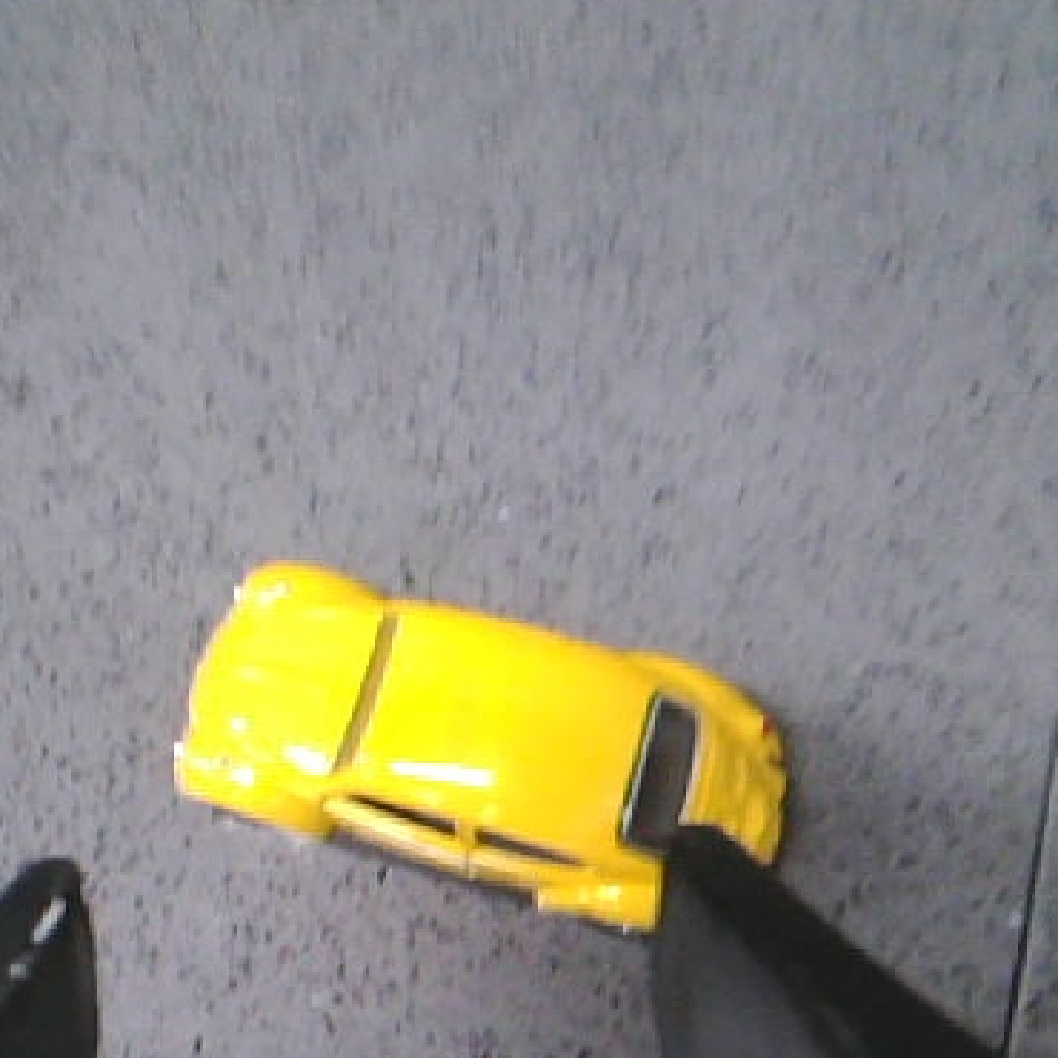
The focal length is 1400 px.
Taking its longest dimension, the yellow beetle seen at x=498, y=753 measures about 0.102 m.
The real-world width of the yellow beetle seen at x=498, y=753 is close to 0.042 m.
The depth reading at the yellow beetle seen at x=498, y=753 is 0.221 m.
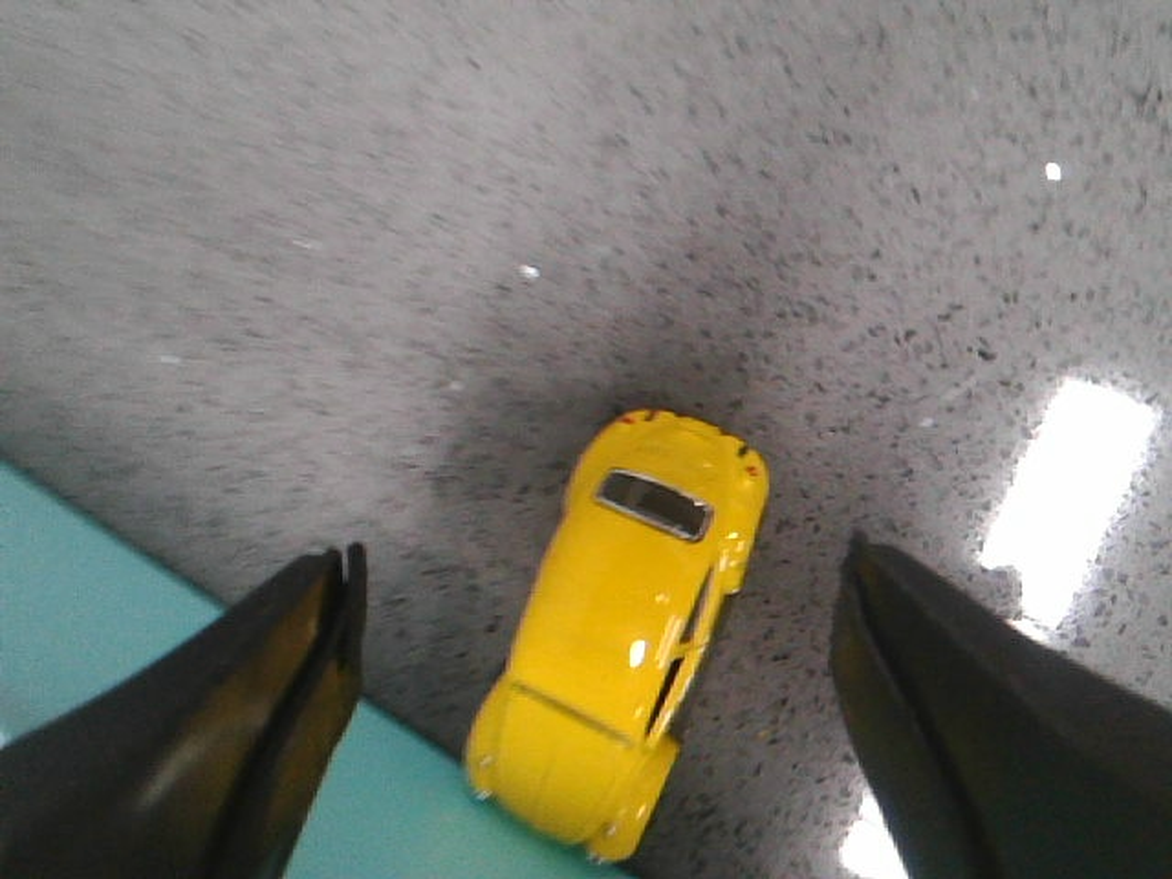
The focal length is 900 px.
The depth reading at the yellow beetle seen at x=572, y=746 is 0.199 m.
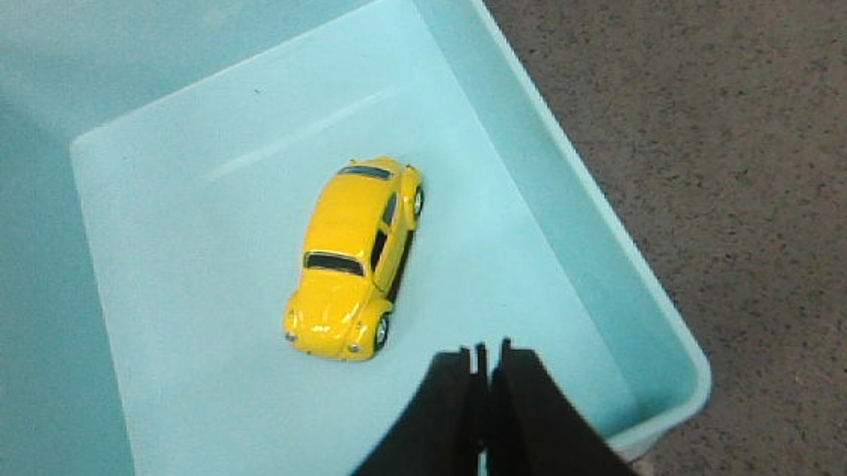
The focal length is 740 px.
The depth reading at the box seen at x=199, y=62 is 0.425 m.
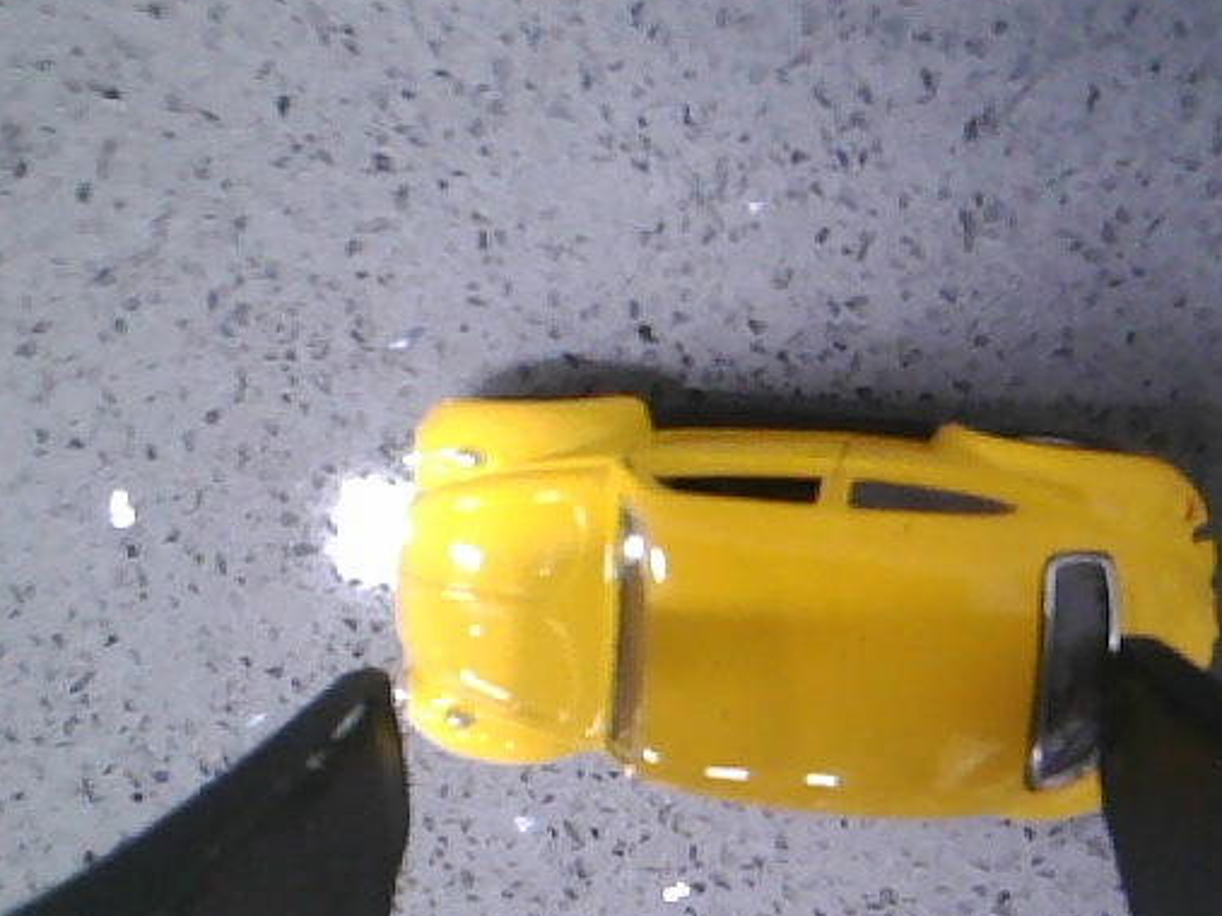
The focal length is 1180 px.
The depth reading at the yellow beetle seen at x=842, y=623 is 0.128 m.
